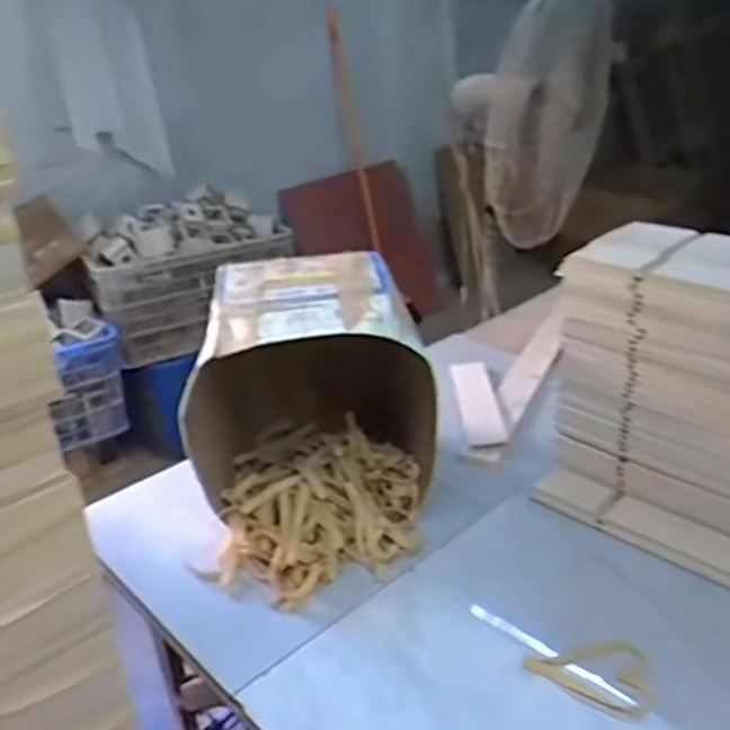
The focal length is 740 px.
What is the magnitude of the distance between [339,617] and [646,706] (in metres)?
0.309

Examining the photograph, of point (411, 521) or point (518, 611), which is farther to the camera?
point (411, 521)

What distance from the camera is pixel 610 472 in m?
0.941

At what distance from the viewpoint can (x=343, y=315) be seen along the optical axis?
2.780ft

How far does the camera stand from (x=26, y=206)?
195.2 centimetres

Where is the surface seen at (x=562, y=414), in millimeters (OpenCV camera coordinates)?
(258, 64, 966)

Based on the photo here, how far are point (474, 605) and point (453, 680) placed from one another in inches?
4.04

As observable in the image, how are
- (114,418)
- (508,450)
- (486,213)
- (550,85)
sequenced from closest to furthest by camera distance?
(508,450) → (550,85) → (486,213) → (114,418)

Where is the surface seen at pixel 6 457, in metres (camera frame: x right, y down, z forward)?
(-0.215, 0.056, 0.444)

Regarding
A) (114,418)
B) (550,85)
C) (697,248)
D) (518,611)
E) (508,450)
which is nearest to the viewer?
(518,611)

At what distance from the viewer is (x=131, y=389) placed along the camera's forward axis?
216.2 centimetres

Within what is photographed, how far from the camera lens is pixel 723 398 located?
80.0cm

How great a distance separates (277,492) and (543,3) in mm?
1031

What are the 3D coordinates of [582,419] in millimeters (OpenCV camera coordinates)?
(278, 70, 944)

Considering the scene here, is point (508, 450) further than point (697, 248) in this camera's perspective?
Yes

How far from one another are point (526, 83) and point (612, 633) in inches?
42.24

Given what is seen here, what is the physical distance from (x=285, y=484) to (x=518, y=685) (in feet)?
1.160

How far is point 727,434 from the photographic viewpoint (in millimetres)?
821

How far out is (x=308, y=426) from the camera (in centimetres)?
111.9

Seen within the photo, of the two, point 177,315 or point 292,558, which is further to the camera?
point 177,315

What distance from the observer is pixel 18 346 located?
0.426 meters

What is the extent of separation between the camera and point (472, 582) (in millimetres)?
839

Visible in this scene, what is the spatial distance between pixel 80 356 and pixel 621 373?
5.147 ft
